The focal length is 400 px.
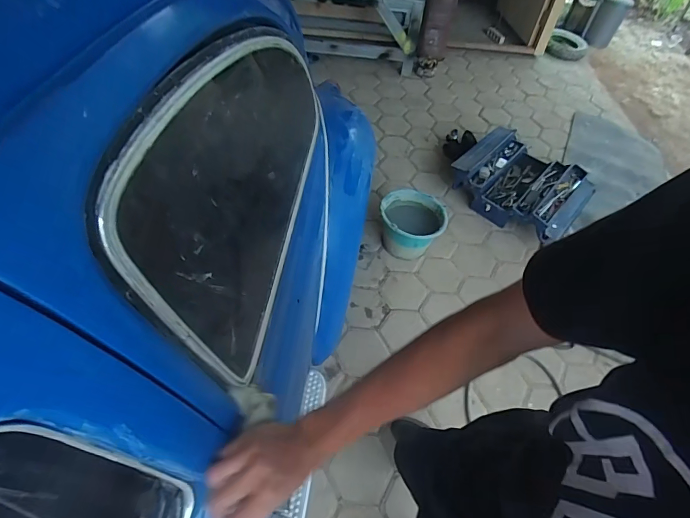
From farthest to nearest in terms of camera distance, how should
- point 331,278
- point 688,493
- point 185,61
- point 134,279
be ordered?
point 331,278 > point 185,61 > point 134,279 > point 688,493

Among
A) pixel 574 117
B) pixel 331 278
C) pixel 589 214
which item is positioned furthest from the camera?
pixel 574 117

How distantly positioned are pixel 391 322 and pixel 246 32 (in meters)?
1.266

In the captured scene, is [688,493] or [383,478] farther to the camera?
[383,478]

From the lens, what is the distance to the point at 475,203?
1.977m

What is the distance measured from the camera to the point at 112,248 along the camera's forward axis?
0.295 meters

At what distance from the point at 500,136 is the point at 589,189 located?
520mm

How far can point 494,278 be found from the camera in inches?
69.85

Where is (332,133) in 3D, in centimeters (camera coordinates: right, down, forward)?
(-3.2, -33.2, 105.7)

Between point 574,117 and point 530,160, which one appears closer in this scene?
point 530,160

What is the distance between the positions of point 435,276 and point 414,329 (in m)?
0.280

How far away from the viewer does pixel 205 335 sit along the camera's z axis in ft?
1.357

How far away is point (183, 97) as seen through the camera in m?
0.384

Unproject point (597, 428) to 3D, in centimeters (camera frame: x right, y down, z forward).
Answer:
(17.8, 11.9, 27.2)

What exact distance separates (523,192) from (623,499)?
6.177ft

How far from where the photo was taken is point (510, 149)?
2.088m

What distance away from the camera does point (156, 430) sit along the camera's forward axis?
0.327 meters

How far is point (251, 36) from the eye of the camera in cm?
53.9

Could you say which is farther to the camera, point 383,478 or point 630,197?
point 630,197

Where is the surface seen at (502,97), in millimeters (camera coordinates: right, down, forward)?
(1036, -1053, 2559)

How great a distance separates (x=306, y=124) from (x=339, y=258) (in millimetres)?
514

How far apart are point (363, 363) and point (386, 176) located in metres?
1.072

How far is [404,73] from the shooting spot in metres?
2.676
